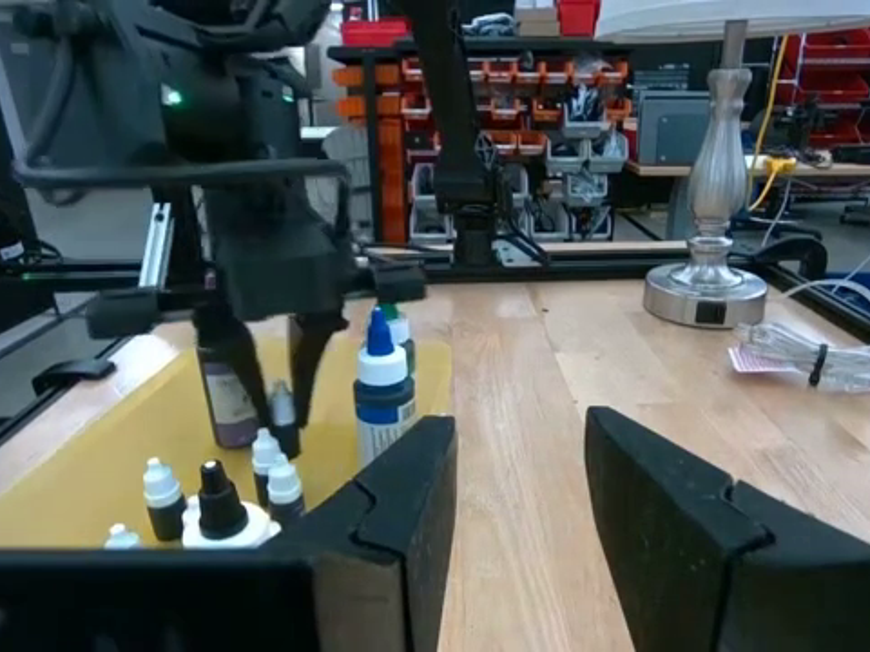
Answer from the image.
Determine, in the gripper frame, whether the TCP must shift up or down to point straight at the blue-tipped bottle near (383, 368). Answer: down
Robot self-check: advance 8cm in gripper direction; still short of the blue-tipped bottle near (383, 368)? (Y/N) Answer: Y
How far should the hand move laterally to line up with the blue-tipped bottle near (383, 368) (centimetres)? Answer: 5.0cm left
